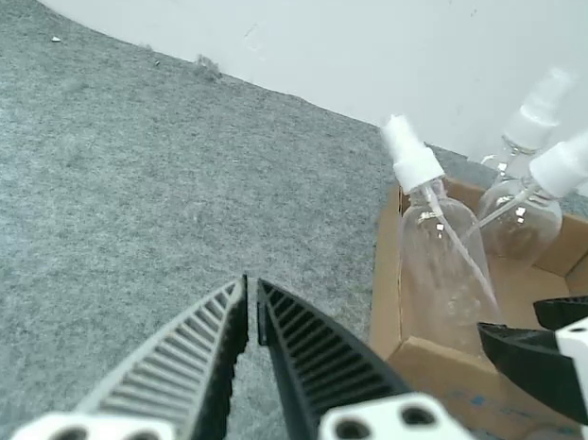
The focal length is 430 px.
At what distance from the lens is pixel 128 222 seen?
10.76 inches

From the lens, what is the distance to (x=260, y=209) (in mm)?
312

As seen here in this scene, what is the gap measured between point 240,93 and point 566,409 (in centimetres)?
39.0

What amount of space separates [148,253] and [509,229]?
208mm

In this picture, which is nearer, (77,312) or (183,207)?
(77,312)

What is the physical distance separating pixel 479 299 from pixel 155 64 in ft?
1.270

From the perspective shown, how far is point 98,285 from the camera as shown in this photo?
0.234 metres

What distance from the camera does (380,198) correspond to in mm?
357

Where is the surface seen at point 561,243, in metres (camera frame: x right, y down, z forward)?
(0.197, 0.017, 0.314)

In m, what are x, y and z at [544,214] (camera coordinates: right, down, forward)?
(0.133, -0.003, 0.227)

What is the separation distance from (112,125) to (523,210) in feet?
1.005

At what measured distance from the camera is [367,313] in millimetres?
260

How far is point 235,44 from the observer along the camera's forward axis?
0.444 m

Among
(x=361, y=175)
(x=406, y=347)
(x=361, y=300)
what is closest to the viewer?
(x=406, y=347)

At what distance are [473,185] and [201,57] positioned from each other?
314 millimetres

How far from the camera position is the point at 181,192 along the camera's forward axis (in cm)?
30.7

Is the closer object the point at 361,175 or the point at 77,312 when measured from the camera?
the point at 77,312

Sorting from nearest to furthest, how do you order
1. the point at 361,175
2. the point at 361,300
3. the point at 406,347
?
the point at 406,347
the point at 361,300
the point at 361,175

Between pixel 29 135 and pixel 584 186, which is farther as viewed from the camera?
pixel 584 186

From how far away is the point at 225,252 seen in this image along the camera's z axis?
27.2 cm

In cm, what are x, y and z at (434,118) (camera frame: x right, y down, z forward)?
(14.6, -10.5, 44.2)

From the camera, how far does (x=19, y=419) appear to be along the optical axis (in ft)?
0.586

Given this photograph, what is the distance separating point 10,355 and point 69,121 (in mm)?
208
